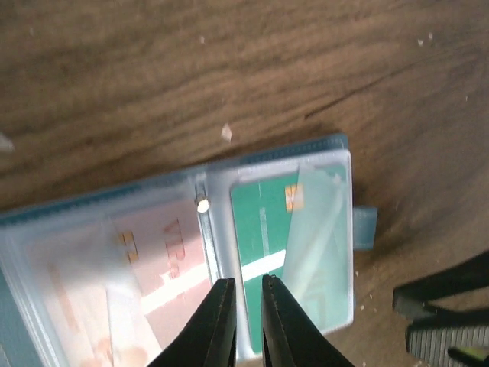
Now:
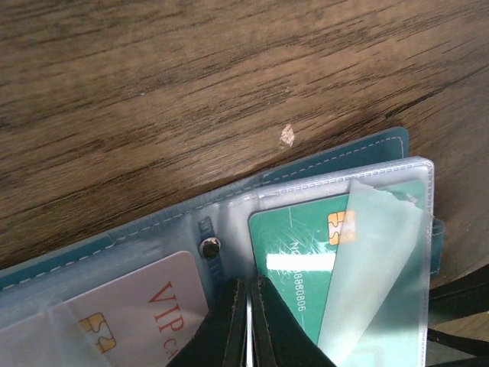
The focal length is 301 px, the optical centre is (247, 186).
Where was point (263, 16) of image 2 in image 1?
[199, 52]
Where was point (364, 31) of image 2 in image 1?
[278, 57]
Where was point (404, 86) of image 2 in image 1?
[317, 93]
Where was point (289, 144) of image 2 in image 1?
[228, 138]
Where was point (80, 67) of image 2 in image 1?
[77, 91]
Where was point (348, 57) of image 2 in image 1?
[267, 75]
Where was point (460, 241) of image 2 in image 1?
[391, 217]
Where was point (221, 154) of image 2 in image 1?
[177, 147]
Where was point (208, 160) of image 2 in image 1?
[168, 151]
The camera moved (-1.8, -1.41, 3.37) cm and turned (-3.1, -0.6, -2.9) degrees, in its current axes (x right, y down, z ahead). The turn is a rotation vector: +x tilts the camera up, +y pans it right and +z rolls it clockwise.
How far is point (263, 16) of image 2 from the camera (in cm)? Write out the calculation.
Same point in image 1: (199, 52)
Lens distortion: small
With the camera's turn undone = (199, 52) rotated by (3.1, 0.6, 2.9) degrees = (208, 30)
Disparity in x = 208 - 263 = -55 px
Pixels from centre = 208 - 247 = -39 px
Depth = (focal length * move right - pixels from centre * move ahead) / disparity = (301 * (-1.8) - (-39) * 3.37) / (-55) = (-541.8 - (-131.43)) / (-55) = -410.37 / (-55) = 7.5 cm
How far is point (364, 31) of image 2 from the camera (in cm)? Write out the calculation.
Same point in image 1: (278, 57)
Lens distortion: small
With the camera's turn undone = (278, 57) rotated by (3.1, 0.6, 2.9) degrees = (289, 39)
Disparity in x = 289 - 364 = -75 px
Pixels from centre = 289 - 247 = 42 px
Depth = (focal length * move right - pixels from centre * move ahead) / disparity = (301 * (-1.8) - 42 * 3.37) / (-75) = (-541.8 - 141.54) / (-75) = -683.34 / (-75) = 9.1 cm
